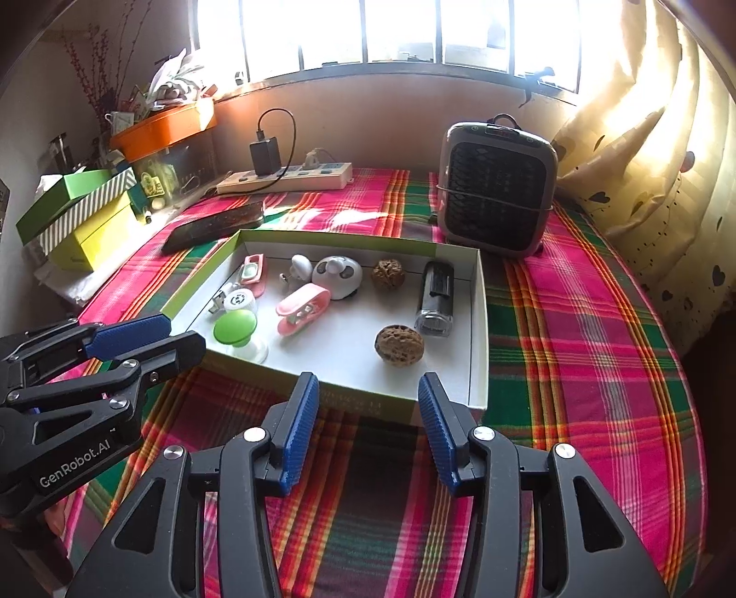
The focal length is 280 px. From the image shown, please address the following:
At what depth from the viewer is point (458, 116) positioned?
41.5 cm

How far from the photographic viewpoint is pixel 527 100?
34.4 centimetres

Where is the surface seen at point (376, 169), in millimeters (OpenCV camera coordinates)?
(21, -265, 495)

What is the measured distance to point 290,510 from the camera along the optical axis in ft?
0.407

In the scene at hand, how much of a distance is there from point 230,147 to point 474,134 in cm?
60.6

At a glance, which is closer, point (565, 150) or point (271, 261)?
point (271, 261)

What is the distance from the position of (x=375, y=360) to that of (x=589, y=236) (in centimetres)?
38.7

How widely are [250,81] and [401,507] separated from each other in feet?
2.499

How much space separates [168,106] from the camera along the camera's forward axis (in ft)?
1.131

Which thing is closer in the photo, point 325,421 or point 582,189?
point 325,421

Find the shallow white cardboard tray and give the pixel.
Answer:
[476, 322]

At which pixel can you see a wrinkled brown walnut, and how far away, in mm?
(399,345), 171 mm

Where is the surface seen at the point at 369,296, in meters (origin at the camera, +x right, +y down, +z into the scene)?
(0.003, -0.010, 0.238)

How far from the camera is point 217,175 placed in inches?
23.50

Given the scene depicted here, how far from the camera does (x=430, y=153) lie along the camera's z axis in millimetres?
483

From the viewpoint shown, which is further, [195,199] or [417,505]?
[195,199]

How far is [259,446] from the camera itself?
0.072m

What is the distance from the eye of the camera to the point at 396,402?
13.8 cm

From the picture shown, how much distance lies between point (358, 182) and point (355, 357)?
0.351 metres
